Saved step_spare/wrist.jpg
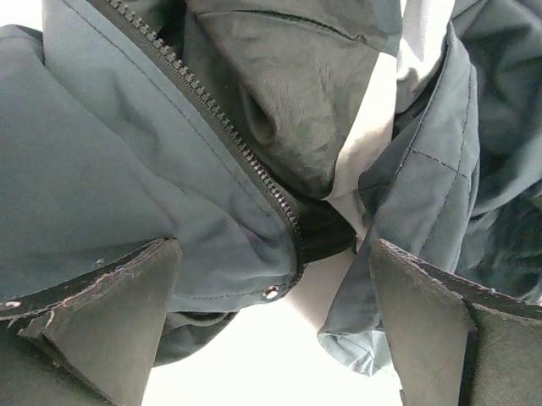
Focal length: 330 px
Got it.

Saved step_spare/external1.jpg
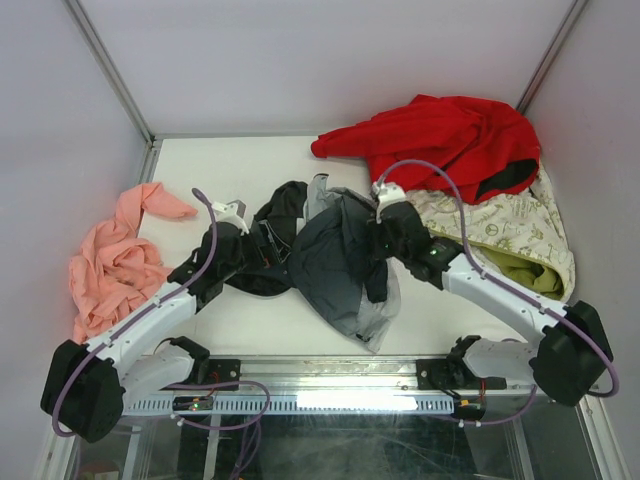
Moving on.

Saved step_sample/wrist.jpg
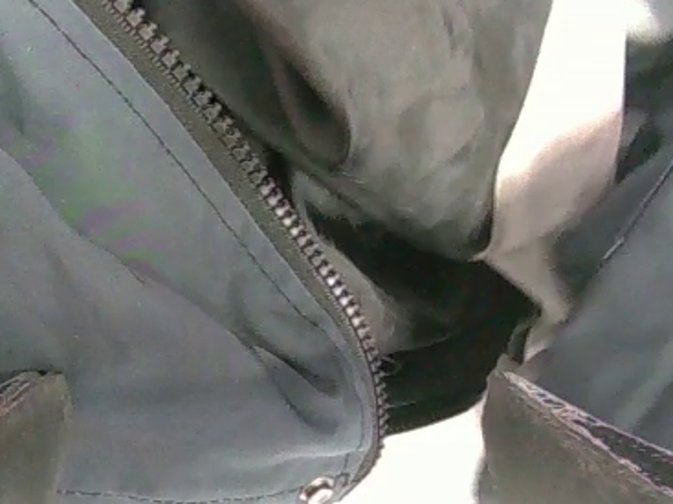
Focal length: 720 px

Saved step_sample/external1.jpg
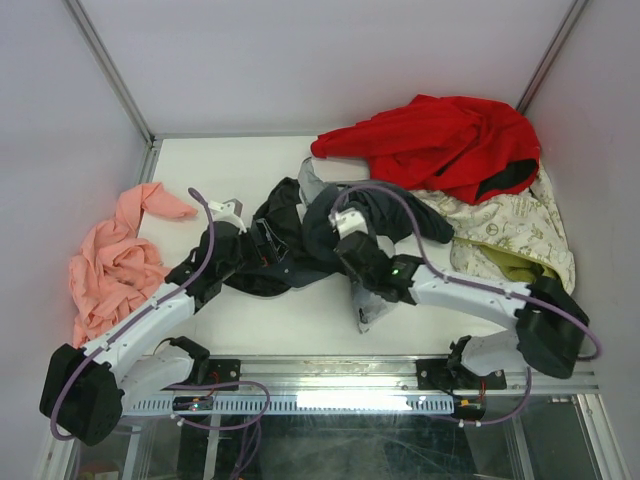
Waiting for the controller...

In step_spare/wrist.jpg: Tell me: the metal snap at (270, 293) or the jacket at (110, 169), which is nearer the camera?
the jacket
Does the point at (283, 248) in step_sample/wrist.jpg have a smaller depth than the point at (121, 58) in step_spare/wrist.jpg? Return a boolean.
false
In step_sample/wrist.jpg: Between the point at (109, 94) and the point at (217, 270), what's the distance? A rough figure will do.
around 44 millimeters
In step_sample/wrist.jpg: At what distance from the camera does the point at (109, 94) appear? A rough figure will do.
around 141 millimeters
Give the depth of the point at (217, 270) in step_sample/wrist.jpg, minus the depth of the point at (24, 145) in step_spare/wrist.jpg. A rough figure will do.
40 millimeters
